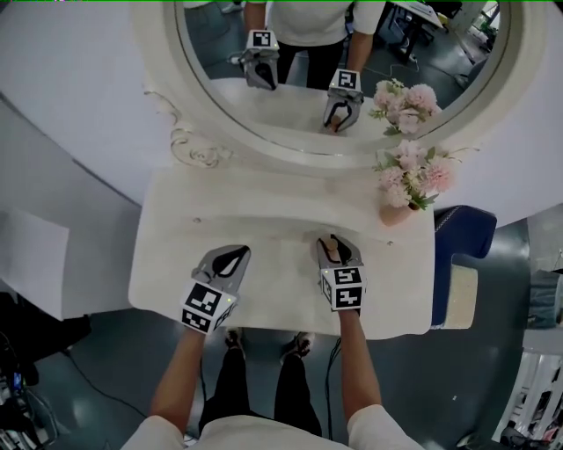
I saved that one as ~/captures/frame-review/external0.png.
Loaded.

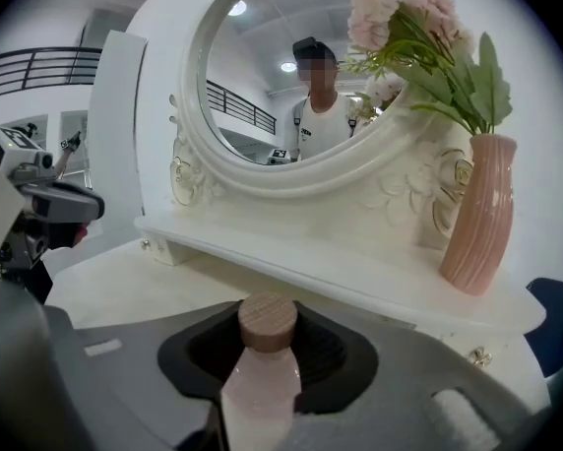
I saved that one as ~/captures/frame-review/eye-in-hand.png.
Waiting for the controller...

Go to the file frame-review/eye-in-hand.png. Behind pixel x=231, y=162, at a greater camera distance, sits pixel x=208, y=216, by 74 mm.
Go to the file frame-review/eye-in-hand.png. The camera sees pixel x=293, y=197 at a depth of 223 mm.
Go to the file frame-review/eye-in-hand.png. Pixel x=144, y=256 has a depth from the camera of 299 mm.
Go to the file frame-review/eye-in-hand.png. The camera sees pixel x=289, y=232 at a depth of 246 mm.
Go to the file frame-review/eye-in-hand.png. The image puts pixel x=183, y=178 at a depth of 313 mm.
